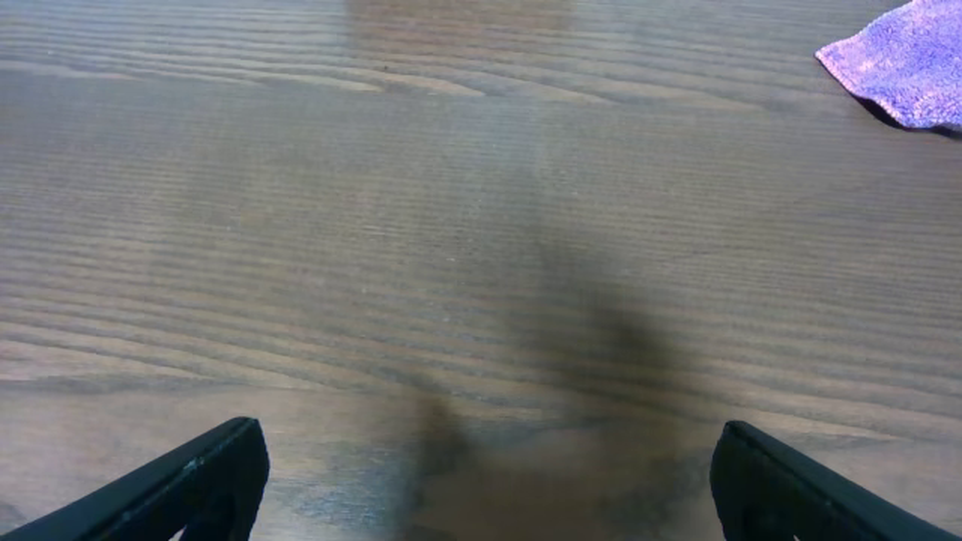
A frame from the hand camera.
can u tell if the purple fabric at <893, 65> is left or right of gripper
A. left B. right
B
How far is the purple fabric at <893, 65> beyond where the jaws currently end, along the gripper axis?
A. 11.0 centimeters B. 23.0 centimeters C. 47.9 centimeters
B
